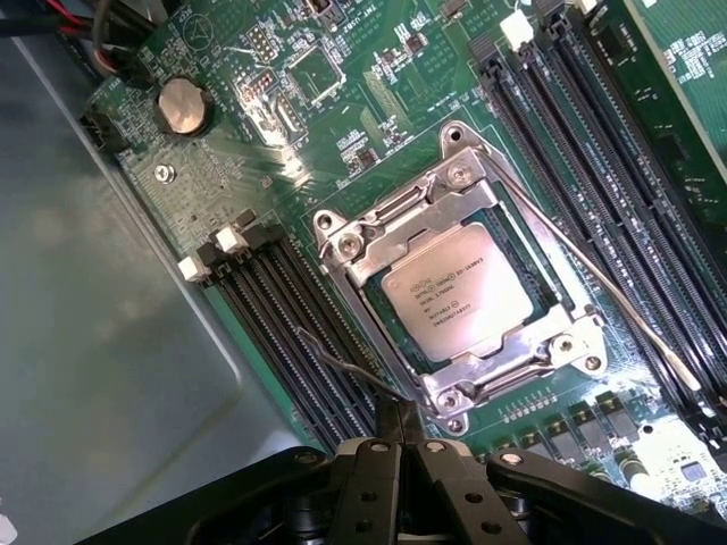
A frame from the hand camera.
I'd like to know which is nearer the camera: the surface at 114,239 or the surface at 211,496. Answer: surface at 211,496
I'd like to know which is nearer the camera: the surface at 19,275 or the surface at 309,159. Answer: surface at 19,275
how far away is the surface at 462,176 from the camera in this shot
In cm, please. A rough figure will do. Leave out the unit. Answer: 15
